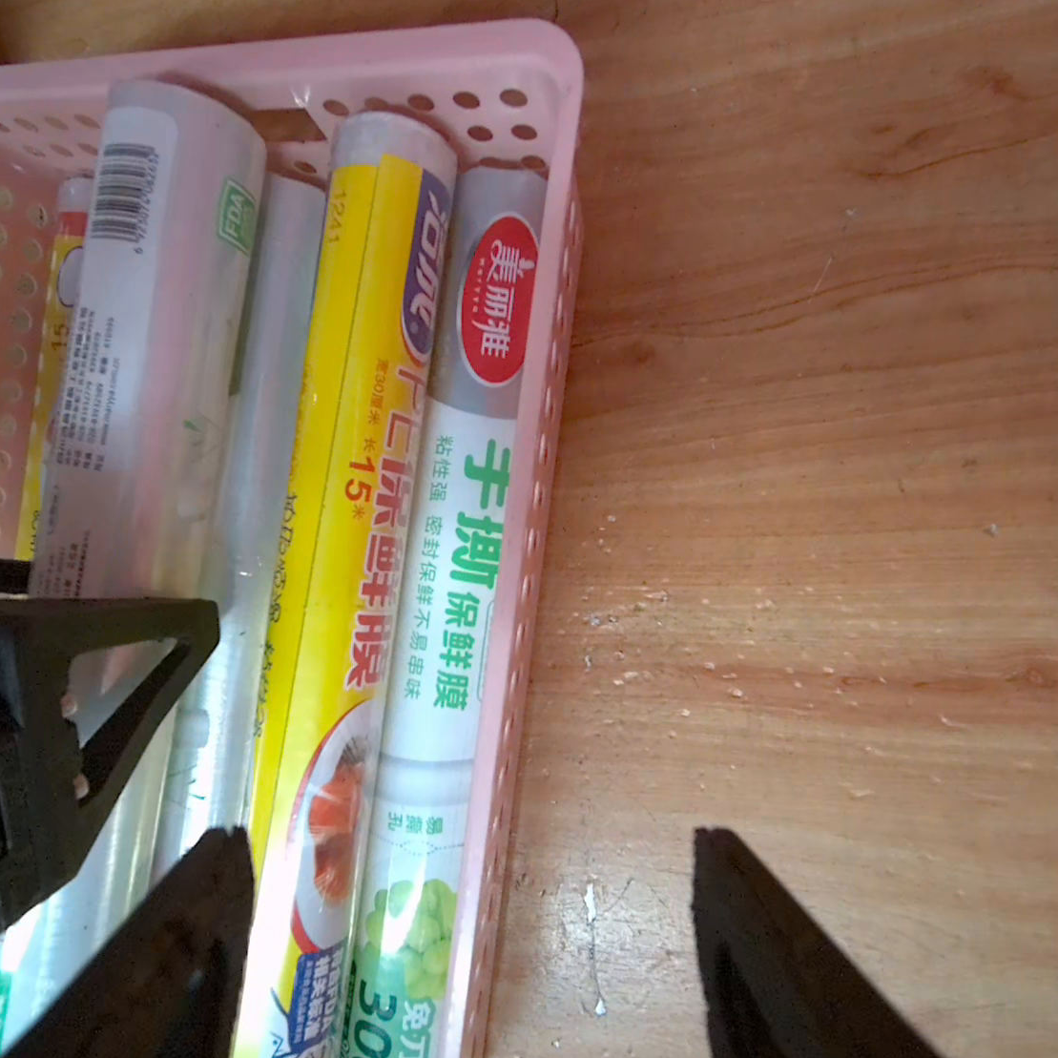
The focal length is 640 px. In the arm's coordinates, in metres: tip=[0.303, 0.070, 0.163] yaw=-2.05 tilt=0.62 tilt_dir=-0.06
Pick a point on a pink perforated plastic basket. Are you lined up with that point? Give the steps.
Pink perforated plastic basket: pixel (541, 363)
Going straight down, the gripper lands at: (600, 693)
Offset right in the picture: about -0.005 m
Offset up in the picture: about 0.093 m
Picture right, in the arm's axes = (cos(yaw), sin(yaw)) = (cos(-2.05), sin(-2.05)) = (-0.461, -0.887)
Picture up, in the arm's axes = (-sin(yaw), cos(yaw)) = (0.887, -0.461)
Move = offset right * picture right + offset up * picture up = -0.005 * (-0.461, -0.887) + 0.093 * (0.887, -0.461) = (0.085, -0.038) m
New position = tip + move = (0.303, 0.070) + (0.085, -0.038) = (0.388, 0.032) m
Distance to move = sqrt(0.085^2 + (-0.038)^2) = 0.093 m
Lined up (within 0.02 m)? 0.093 >= 0.02, so no
